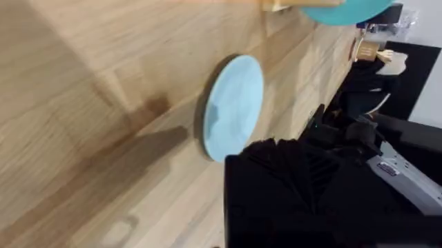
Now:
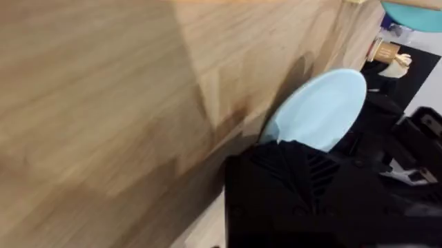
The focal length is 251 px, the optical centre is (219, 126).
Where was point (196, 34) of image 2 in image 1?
[77, 46]
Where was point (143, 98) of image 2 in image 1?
[39, 89]
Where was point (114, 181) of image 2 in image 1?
[29, 147]
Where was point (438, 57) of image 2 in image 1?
[439, 49]
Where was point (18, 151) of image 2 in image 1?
out of view
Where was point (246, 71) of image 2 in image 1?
[149, 71]
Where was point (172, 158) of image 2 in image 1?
[86, 137]
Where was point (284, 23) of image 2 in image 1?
[182, 33]
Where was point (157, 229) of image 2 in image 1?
[90, 197]
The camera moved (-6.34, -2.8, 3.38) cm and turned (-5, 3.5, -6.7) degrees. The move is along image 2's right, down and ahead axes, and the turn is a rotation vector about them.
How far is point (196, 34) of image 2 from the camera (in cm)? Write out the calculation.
In image 1: (77, 46)
Lens distortion: small
With the camera's turn undone = (77, 46) rotated by (5, -3.5, 6.7) degrees = (63, -1)
Disparity in x = 63 - 196 = -133 px
Pixels from centre = 63 - 219 = -156 px
Depth = (focal length * move right - pixels from centre * move ahead) / disparity = (251 * (-6.34) - (-156) * 3.38) / (-133) = (-1591.34 - (-527.28)) / (-133) = -1064.06 / (-133) = 8.0 cm
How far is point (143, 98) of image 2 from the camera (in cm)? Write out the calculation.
In image 1: (39, 89)
Lens distortion: small
With the camera's turn undone = (39, 89) rotated by (5, -3.5, 6.7) degrees = (18, 41)
Disparity in x = 18 - 143 = -125 px
Pixels from centre = 18 - 219 = -201 px
Depth = (focal length * move right - pixels from centre * move ahead) / disparity = (251 * (-6.34) - (-201) * 3.38) / (-125) = (-1591.34 - (-679.38)) / (-125) = -911.96 / (-125) = 7.3 cm
